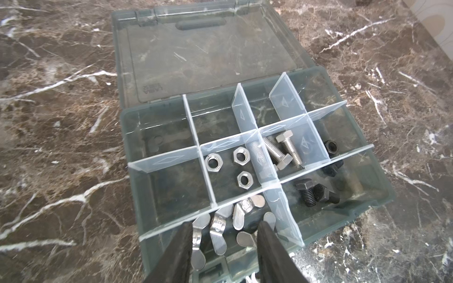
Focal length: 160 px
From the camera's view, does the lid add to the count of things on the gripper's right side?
no
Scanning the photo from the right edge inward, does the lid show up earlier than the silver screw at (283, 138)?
no
